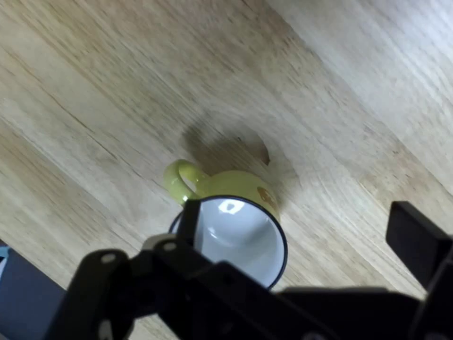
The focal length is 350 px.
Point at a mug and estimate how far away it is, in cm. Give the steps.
Location: (238, 183)
Opposite edges: (163, 179), (274, 197)
Apparent size = √((274 − 163)² + (197 − 179)²) = 112 px
Actual size ≈ 9.7 cm
Depth = focal length × actual size / apparent size = 350 × 9.7 / 112 = 30.3 cm
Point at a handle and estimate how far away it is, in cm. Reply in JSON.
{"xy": [181, 169], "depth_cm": 29.2}
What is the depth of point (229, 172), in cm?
32.6
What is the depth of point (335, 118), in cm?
31.4
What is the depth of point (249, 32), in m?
0.300
